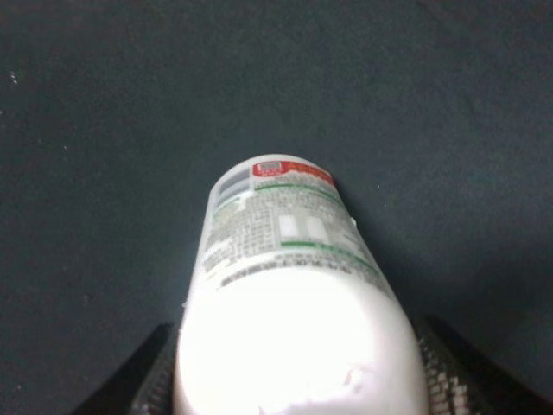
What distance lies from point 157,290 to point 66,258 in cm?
3.9

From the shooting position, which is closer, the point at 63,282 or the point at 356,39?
the point at 356,39

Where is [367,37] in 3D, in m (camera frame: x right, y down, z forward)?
(0.036, -0.066, 0.200)

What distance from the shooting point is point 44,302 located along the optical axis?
222 millimetres

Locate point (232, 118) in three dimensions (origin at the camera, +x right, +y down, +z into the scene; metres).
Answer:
(-0.016, -0.036, 0.205)

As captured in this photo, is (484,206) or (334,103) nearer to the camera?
(334,103)

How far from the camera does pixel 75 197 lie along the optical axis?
0.209 meters

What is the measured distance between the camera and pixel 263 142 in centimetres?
20.9

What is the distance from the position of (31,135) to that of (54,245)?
0.150ft

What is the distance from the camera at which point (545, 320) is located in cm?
24.9

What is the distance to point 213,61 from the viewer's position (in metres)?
0.197

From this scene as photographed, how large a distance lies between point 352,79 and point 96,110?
99 millimetres

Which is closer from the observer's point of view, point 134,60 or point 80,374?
point 80,374

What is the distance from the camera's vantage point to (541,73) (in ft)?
0.692

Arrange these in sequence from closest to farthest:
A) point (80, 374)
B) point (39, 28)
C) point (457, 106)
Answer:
point (80, 374) → point (39, 28) → point (457, 106)

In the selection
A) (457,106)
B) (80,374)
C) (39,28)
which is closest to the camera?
(80,374)

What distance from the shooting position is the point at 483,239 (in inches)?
9.15

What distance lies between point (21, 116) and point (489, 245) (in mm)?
201

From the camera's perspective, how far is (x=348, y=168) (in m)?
0.216

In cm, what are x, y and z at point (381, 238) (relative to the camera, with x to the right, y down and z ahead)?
(4.7, 1.2, 22.8)

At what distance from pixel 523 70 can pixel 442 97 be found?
1.31 inches

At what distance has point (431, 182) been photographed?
0.727ft

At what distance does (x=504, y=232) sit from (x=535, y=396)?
14.6cm
